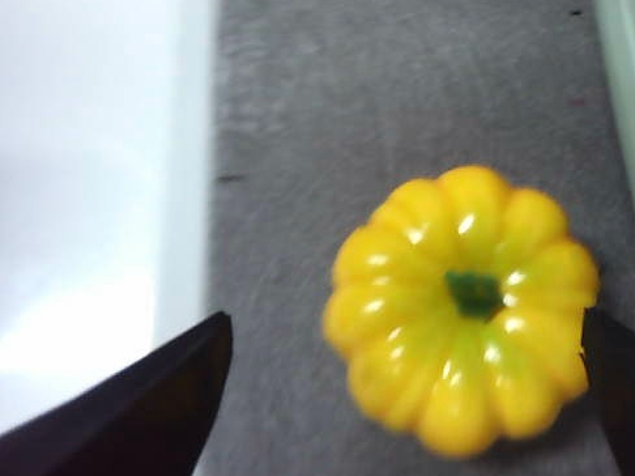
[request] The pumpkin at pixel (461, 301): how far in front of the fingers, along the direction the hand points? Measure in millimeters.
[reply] approx. 31 mm
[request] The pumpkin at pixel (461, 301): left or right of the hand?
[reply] right
